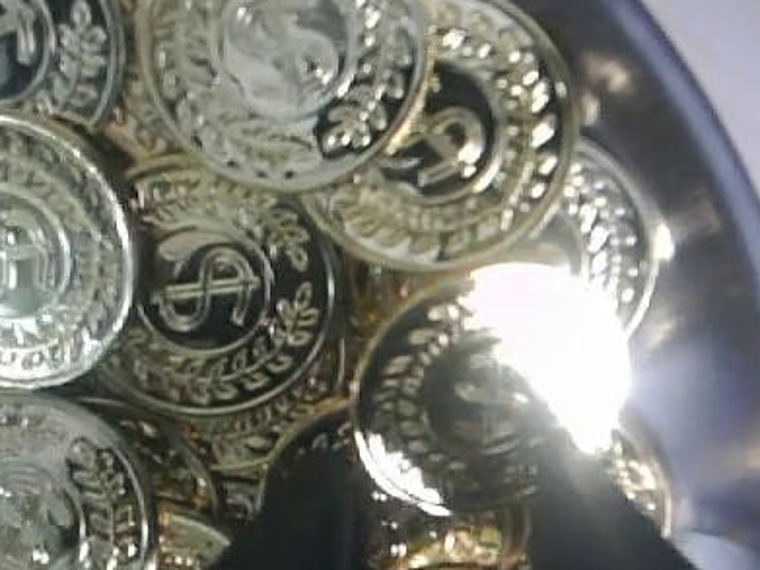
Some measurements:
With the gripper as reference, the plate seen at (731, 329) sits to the right.
